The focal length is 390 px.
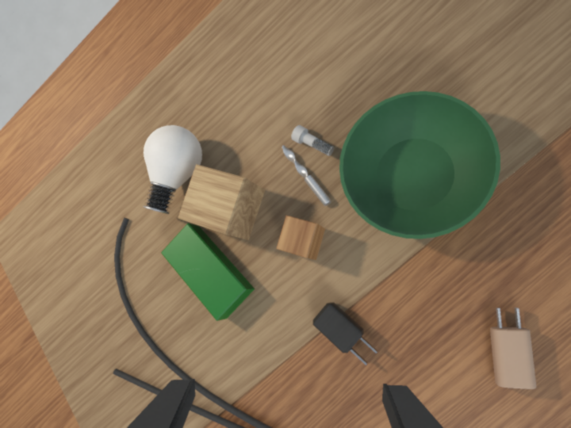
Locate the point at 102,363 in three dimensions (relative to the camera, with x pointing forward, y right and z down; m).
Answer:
(0.402, -0.188, 0.153)

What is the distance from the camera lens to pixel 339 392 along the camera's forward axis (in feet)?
1.09

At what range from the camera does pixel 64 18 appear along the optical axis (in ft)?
6.10

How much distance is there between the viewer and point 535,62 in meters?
0.33

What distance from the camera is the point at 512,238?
1.023 feet

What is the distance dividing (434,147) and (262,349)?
235mm

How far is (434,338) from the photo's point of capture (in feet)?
1.04

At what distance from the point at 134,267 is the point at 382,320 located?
255 millimetres

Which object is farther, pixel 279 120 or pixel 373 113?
pixel 279 120

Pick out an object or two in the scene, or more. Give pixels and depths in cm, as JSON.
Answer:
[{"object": "plug", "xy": [340, 329], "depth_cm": 32.0}, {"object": "charger", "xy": [512, 355], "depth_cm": 28.4}, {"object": "bowl", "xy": [419, 165], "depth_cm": 33.7}, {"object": "block", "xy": [300, 238], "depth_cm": 32.5}]

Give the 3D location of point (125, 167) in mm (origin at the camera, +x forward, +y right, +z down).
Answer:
(433, -177, -51)

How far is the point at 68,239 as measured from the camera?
441 millimetres

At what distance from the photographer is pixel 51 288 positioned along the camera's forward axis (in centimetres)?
43.7

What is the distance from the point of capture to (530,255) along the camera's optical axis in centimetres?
30.6

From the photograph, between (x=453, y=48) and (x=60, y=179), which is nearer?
(x=453, y=48)

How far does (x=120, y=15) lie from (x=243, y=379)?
0.44m

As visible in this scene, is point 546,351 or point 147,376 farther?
point 147,376

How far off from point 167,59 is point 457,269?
370 millimetres
